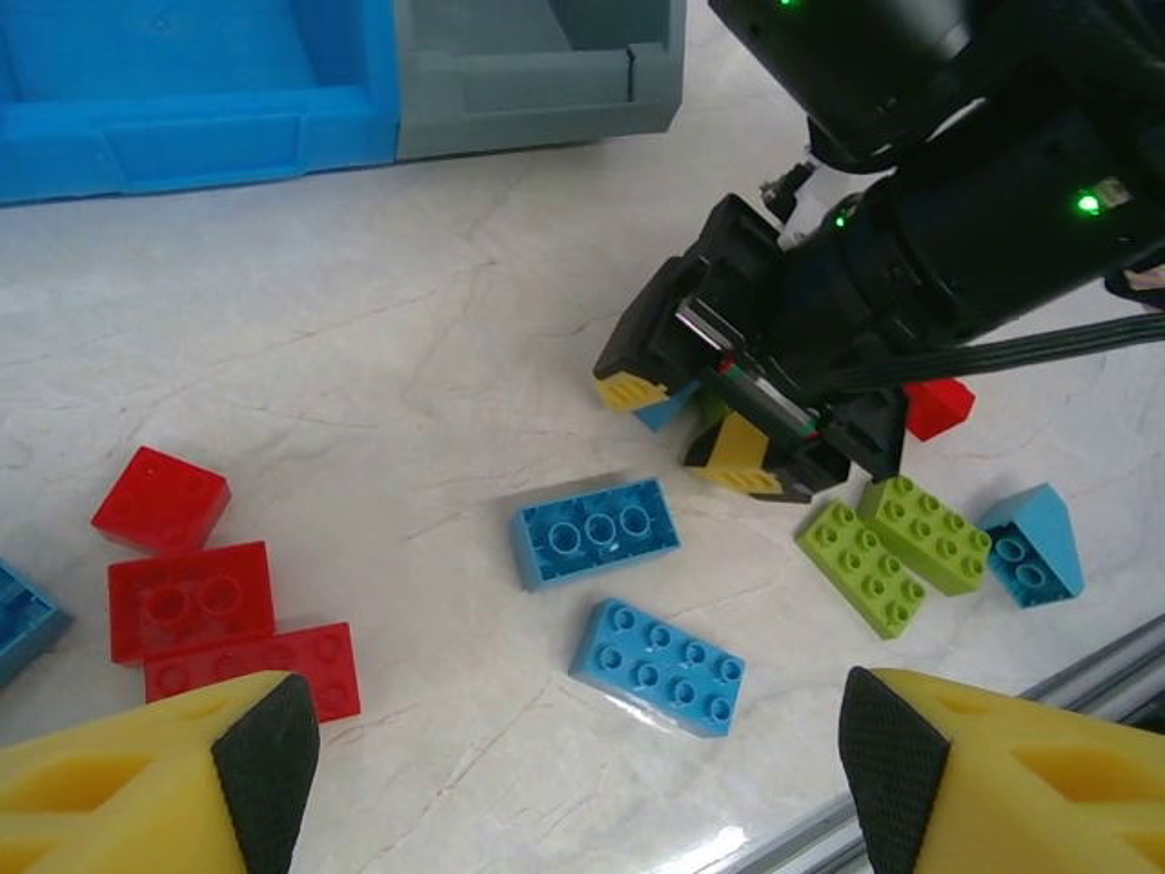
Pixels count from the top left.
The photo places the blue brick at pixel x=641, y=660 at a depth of 277mm.
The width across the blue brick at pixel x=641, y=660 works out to 33mm.
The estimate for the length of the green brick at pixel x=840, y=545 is 62mm.
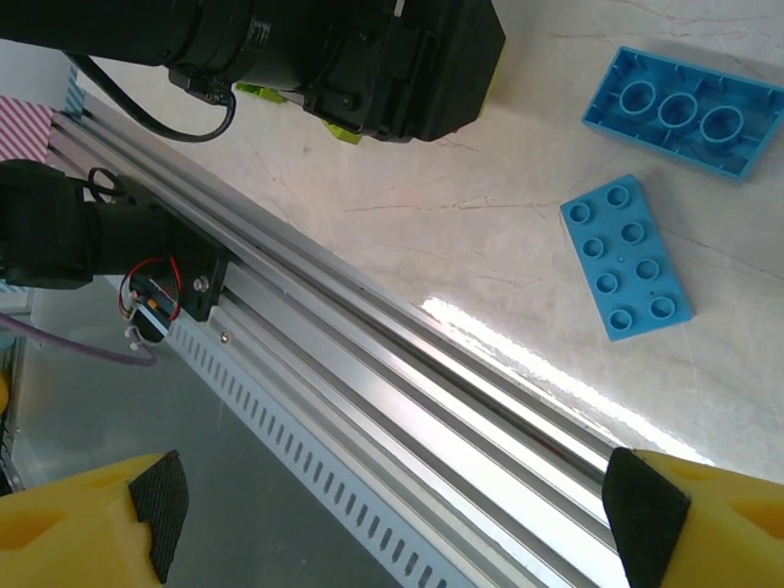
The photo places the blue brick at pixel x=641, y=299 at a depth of 194mm.
